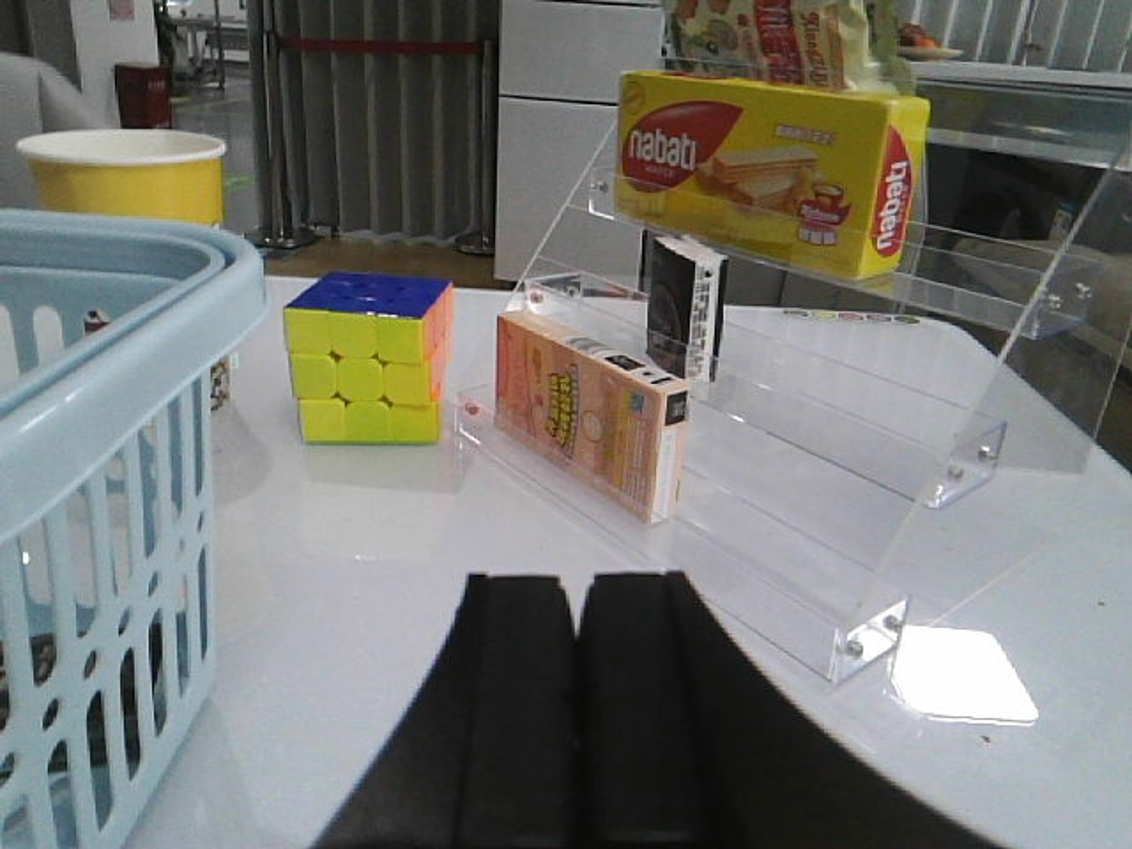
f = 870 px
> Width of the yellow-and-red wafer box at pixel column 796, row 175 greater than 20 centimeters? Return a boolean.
false
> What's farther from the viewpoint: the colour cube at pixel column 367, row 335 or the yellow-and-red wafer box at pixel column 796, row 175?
I think the colour cube.
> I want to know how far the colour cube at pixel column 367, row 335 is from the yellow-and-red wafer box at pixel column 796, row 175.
My estimate is 27.2 centimeters.
